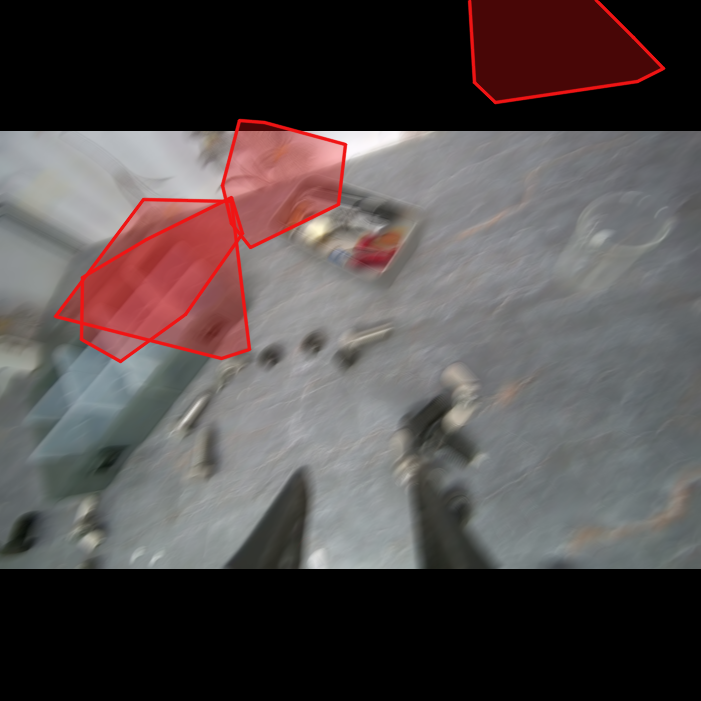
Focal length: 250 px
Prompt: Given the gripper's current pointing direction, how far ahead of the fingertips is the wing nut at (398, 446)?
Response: The wing nut at (398, 446) lies ahead of the gripper tips, along the gripper axis, by 97 millimeters.

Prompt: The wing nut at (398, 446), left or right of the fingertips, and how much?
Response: In the left-right direction, the wing nut at (398, 446) is displaced from the claw by 37 millimeters to the right.

